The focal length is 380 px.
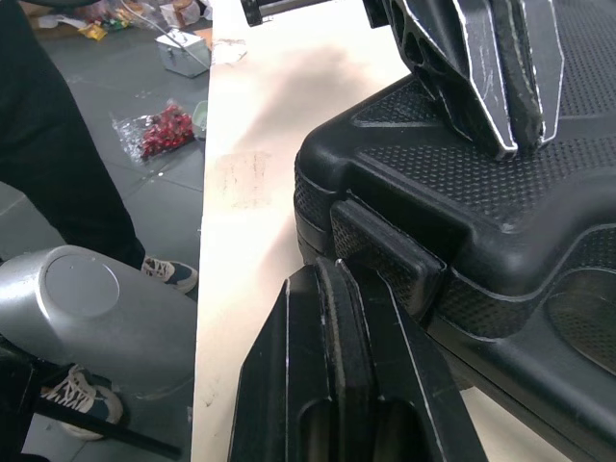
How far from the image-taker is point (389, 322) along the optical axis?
6.9 centimetres

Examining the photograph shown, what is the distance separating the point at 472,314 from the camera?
75 mm

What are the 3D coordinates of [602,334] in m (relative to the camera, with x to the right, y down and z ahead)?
(0.074, 0.026, 0.092)

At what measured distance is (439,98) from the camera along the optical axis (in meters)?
0.09

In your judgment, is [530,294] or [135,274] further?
[135,274]

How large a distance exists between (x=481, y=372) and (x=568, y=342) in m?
0.02

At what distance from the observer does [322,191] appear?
0.10m

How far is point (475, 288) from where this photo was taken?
0.232 ft

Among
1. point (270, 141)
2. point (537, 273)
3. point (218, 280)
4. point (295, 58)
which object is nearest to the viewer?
point (537, 273)

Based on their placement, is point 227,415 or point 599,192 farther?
point 227,415

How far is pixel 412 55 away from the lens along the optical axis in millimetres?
96

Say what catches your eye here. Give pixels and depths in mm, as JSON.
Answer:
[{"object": "latch", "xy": [385, 253], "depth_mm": 84}]

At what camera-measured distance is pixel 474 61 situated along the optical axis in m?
0.08

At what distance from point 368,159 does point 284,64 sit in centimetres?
22.2

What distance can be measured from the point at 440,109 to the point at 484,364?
0.199ft

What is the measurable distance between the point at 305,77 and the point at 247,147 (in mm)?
90

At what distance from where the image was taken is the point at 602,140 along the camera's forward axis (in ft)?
0.28

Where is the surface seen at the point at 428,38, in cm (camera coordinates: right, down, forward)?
(2.7, -4.1, 8.0)
